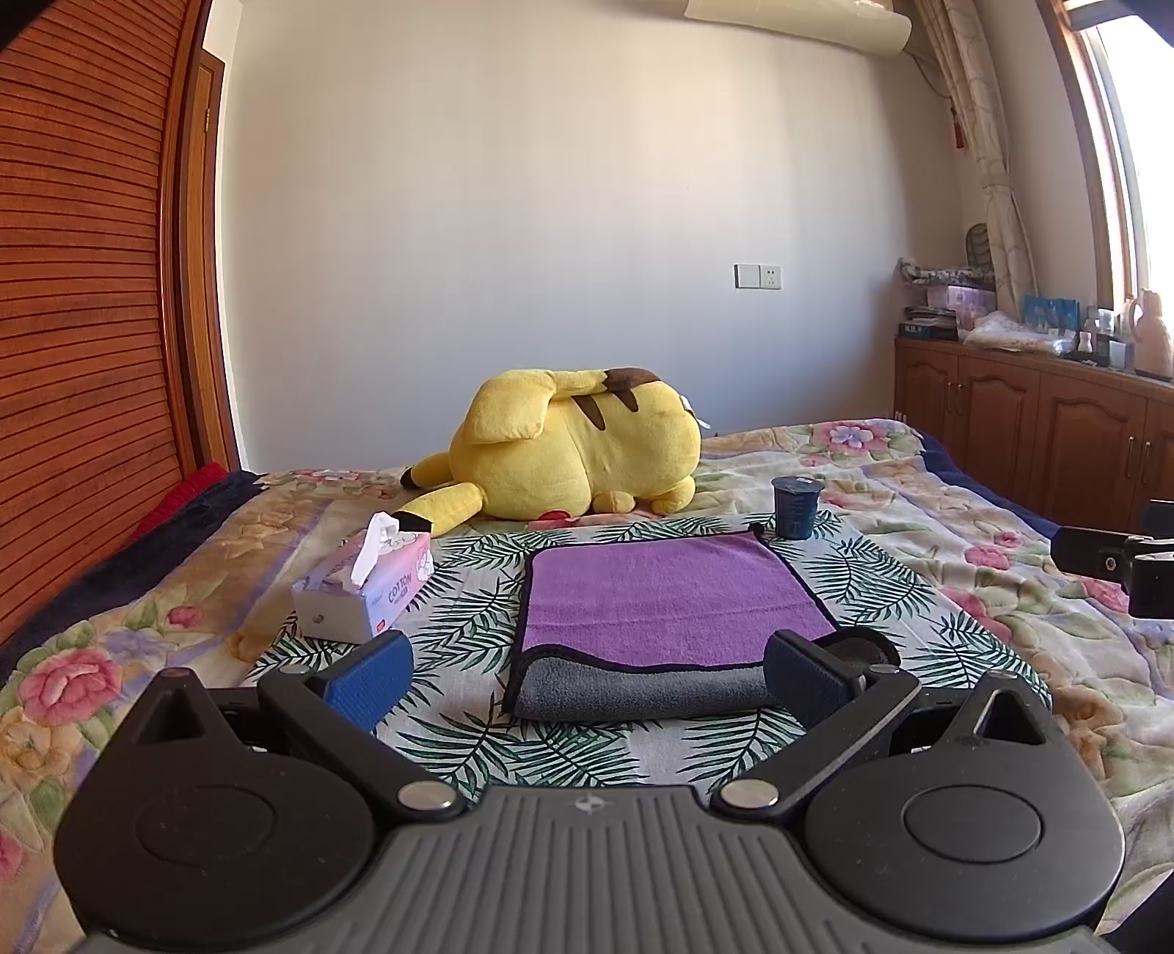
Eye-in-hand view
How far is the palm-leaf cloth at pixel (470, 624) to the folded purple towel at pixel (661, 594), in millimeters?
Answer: 188 millimeters
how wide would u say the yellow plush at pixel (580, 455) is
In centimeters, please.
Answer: 22.3 centimeters
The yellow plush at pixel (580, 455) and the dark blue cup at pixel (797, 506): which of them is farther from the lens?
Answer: the yellow plush
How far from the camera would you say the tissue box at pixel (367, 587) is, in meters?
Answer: 0.458 meters
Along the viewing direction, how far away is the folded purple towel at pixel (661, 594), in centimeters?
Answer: 53.4 centimeters
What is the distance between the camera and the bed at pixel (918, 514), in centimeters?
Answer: 75.2 centimeters
